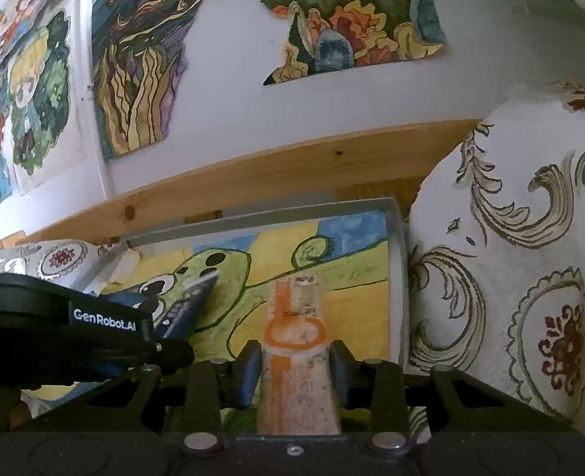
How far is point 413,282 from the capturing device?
19.2cm

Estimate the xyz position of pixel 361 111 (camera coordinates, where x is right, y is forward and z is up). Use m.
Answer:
(0.083, 0.369, 0.157)

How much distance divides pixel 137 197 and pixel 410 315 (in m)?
0.364

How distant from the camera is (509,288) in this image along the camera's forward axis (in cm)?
14.1

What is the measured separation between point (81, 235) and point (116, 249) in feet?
0.328

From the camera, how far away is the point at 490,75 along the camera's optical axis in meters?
0.314

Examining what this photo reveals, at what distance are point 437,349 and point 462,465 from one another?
12.5 centimetres

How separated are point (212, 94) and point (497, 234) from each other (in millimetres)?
383

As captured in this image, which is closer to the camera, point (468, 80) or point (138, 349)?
point (138, 349)

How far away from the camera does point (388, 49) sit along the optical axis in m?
0.338

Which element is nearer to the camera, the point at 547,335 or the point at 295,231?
the point at 547,335

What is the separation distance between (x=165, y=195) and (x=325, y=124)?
219mm

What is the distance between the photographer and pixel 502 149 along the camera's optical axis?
0.183 meters

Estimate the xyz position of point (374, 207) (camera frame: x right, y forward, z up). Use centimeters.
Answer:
(7.7, 29.6, 2.9)

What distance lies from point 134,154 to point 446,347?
0.483 metres

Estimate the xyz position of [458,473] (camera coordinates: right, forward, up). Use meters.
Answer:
(0.029, 0.038, -0.039)

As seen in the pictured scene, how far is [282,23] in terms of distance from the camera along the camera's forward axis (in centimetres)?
35.4

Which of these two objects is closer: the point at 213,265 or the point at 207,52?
the point at 213,265

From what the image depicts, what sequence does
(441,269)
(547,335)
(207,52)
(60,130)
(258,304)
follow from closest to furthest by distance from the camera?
(547,335) < (441,269) < (258,304) < (207,52) < (60,130)

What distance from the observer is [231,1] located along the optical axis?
0.353 m

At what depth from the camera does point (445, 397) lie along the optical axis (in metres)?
0.067

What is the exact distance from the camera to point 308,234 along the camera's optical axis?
31.3cm

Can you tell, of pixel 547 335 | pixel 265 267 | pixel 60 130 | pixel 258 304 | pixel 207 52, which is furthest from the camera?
pixel 60 130
